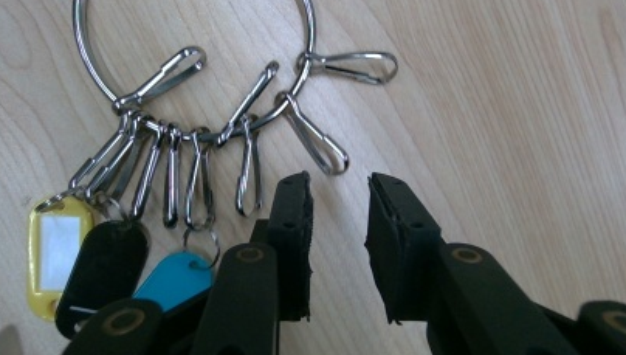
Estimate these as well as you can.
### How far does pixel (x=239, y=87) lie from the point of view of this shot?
That's 5.1 in.

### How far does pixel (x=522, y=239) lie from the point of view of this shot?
That's 5.9 in.

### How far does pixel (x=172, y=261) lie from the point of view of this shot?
That's 4.9 in.

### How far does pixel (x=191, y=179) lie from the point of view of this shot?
That's 5.0 in.

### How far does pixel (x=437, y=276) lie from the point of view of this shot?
That's 2.8 in.

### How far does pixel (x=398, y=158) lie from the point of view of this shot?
That's 5.5 in.

